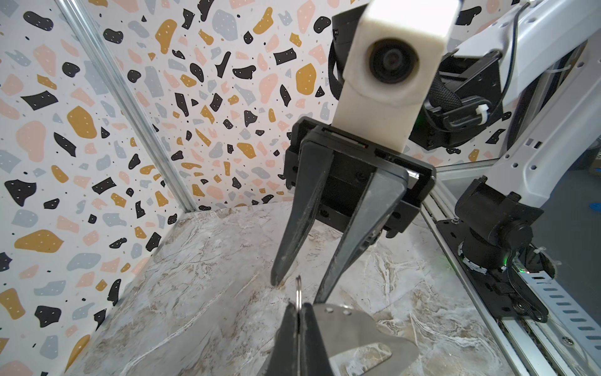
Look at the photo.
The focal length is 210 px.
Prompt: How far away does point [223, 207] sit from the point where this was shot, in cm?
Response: 78.5 centimetres from the camera.

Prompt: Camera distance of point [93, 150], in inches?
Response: It's 19.7 inches away.

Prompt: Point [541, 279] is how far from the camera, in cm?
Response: Approximately 34.0 centimetres.

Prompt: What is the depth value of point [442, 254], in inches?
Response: Its depth is about 16.5 inches.

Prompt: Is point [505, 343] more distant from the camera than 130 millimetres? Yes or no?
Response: Yes.

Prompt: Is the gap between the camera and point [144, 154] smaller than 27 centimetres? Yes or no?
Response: No.

